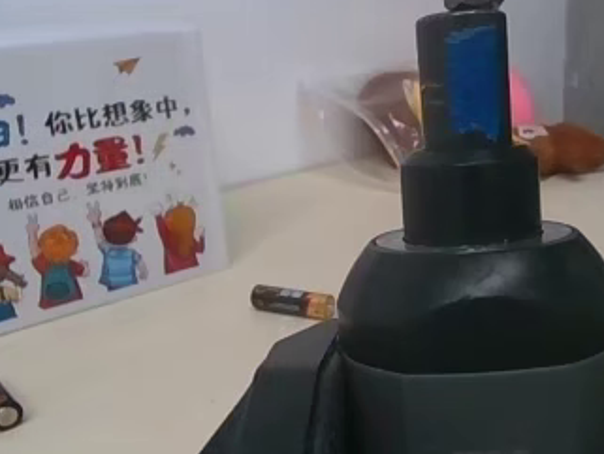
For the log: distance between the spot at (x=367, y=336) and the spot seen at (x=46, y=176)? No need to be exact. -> The estimated distance from the spot seen at (x=46, y=176) to the spot at (x=367, y=336) is 378 mm.
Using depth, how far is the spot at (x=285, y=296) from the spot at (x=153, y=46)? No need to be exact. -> From the spot at (x=285, y=296) to the spot at (x=153, y=46) it is 161 mm.
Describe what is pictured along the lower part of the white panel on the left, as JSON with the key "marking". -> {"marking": "a row of cartoon children seen from behind, some with raised arms"}
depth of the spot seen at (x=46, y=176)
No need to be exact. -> From the lens, the spot seen at (x=46, y=176) is about 430 mm away.
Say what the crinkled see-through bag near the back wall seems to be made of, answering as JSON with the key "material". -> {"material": "clear plastic"}
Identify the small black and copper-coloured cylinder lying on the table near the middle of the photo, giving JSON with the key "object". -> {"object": "battery"}
